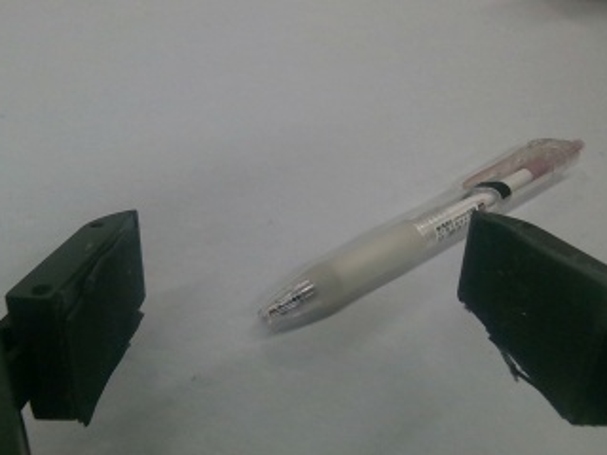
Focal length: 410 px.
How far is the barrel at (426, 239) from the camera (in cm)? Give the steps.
Physical span ~ 1.8 cm
Endpoints: (410, 211), (435, 255)
Span in the image = sqrt((435 - 410)**2 + (255 - 211)**2) = 51 px
Depth = focal length * physical span / span in the image = 410 * 1.8 / 51 = 14.5 cm
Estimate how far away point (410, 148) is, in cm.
16.1
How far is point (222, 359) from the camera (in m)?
0.11
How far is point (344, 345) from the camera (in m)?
0.11
